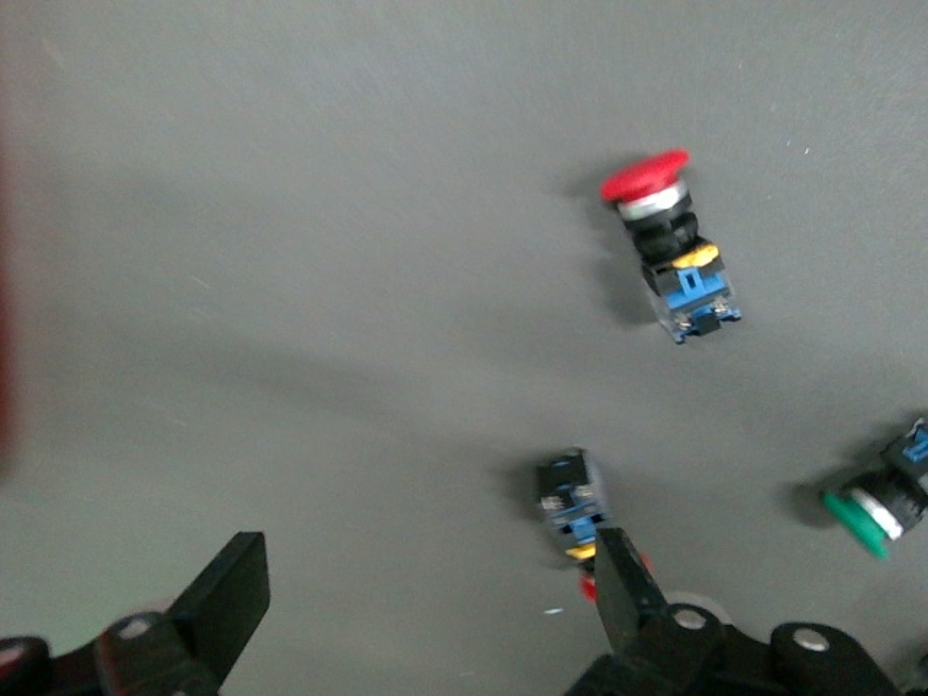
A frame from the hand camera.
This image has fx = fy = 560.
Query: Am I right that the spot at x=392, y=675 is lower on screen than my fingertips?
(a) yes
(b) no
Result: (a)
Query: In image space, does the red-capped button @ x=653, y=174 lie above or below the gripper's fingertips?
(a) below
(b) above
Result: (b)
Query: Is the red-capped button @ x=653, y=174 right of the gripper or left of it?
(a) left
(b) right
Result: (b)
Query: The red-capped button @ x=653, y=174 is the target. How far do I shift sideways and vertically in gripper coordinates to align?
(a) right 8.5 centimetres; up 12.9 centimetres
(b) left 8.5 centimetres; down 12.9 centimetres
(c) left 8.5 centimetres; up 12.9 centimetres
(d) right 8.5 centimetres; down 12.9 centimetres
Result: (a)
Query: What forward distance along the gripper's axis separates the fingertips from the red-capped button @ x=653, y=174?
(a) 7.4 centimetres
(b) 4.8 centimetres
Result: (a)
